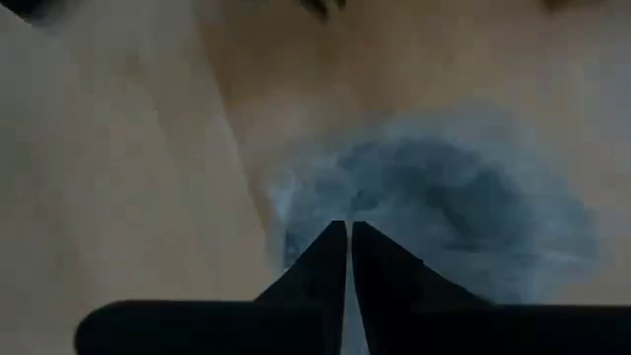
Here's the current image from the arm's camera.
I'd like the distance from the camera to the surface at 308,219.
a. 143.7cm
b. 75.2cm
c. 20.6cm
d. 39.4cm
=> c
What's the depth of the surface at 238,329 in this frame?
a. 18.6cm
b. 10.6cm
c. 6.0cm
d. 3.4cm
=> d
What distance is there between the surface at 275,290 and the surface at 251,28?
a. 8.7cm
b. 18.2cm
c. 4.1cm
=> b
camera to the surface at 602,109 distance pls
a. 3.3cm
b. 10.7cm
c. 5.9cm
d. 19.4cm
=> d
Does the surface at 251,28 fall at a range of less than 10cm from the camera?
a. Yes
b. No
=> b
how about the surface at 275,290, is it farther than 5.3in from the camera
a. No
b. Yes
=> a
